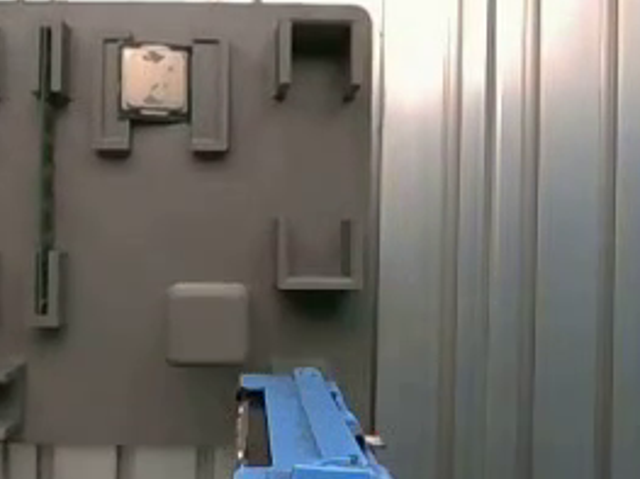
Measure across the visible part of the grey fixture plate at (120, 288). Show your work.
Real size ≈ 21.8 cm
Edge pixels: (156, 448), (160, 4)
Size in pixels = √((160 − 156)² + (448 − 4)²) = 444 px
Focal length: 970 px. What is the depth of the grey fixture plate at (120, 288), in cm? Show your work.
Depth = focal length × real size / size in pixels = 970 × 21.8 / 444 = 47.6 cm
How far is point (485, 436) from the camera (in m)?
0.480
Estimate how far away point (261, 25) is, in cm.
47.5
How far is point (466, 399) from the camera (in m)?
0.480
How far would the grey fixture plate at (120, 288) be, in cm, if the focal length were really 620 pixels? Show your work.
Depth = focal length × real size / size in pixels = 620 × 21.8 / 444 = 30.4 cm
